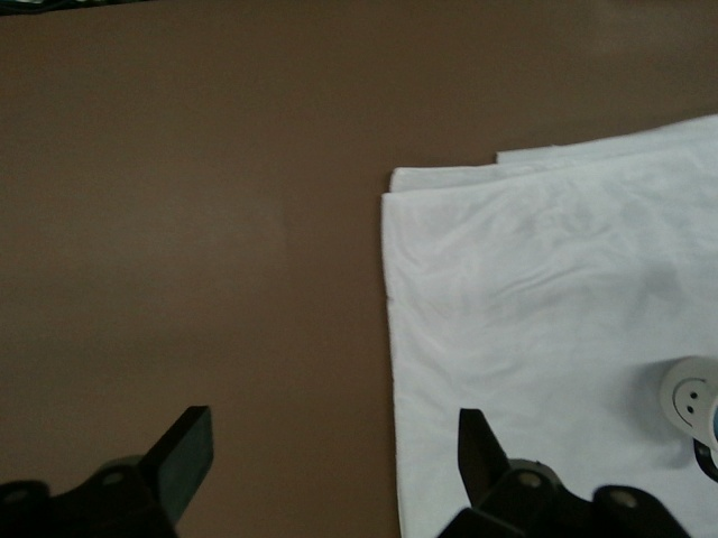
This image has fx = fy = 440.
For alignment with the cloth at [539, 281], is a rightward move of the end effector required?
yes
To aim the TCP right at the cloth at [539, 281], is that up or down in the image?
up
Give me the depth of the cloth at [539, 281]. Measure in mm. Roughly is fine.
482 mm
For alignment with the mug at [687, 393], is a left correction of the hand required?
no
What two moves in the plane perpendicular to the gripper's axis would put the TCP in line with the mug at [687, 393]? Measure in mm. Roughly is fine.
right by 344 mm, then down by 86 mm
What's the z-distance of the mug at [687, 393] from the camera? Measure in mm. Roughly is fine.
443 mm
